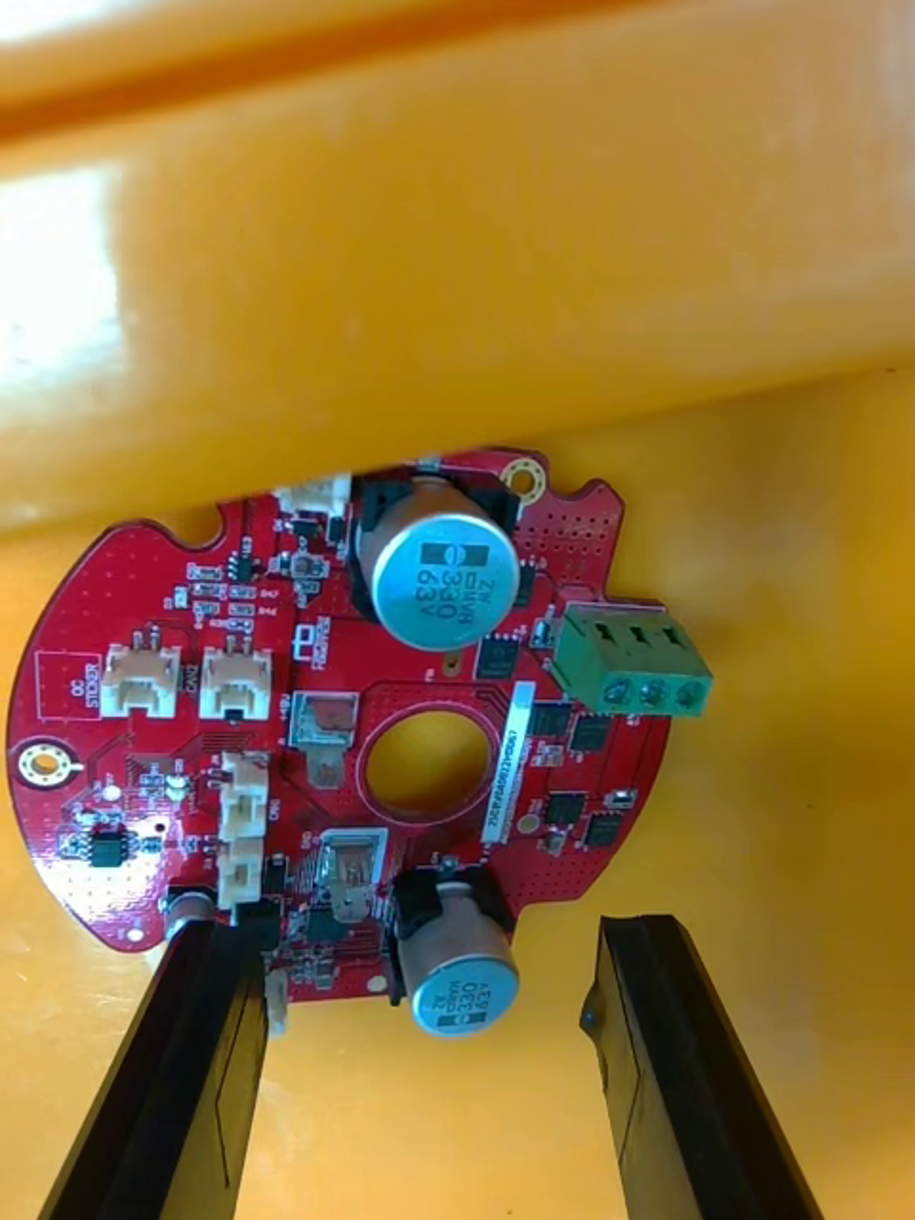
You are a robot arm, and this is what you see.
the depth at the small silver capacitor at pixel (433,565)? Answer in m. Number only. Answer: 0.076
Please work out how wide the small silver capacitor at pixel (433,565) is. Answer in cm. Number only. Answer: 1.7
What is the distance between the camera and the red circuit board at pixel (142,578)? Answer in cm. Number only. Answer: 8.7
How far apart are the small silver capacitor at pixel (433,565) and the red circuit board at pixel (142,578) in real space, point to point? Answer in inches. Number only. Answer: 1.4
